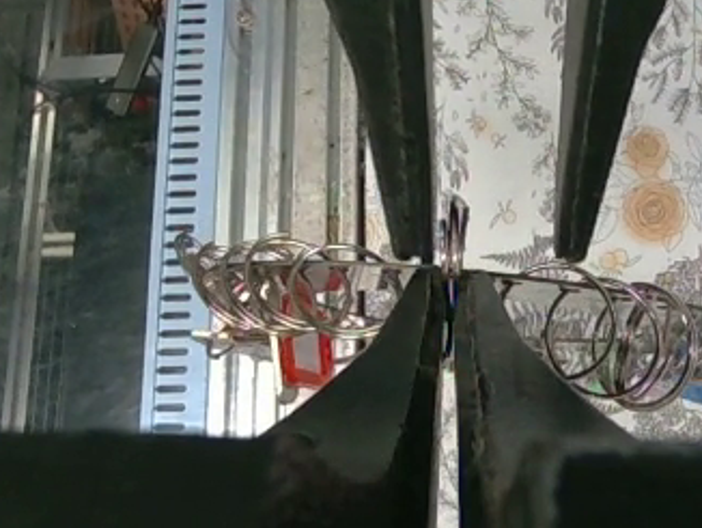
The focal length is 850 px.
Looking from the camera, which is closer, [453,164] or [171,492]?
[171,492]

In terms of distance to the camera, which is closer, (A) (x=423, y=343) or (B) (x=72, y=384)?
(A) (x=423, y=343)

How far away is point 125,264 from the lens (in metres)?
0.55

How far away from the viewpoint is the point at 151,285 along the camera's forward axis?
54.4cm

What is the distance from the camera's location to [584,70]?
12.2cm

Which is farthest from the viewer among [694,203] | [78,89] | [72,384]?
[78,89]

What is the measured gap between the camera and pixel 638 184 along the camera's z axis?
511mm

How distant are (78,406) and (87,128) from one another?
0.18 metres

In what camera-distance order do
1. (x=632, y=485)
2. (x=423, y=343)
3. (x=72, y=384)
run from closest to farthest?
(x=632, y=485) → (x=423, y=343) → (x=72, y=384)

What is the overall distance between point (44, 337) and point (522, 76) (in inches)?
13.40

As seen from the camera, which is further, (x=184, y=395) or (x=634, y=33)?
(x=184, y=395)

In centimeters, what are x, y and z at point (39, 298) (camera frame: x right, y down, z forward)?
(-19.1, 2.0, 55.3)

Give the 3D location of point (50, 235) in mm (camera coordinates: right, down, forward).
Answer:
(-188, -19, 559)

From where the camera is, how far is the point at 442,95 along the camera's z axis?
0.54m

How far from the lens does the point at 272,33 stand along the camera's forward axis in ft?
1.85

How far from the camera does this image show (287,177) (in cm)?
54.4

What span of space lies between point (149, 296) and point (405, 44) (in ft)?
1.46

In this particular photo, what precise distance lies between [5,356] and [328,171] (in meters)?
0.23

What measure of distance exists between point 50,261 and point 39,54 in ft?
0.47

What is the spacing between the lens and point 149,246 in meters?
0.55

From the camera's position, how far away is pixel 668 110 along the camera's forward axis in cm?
51.6

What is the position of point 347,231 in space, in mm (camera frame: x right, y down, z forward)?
(-1, -21, 533)

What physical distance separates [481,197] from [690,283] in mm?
139
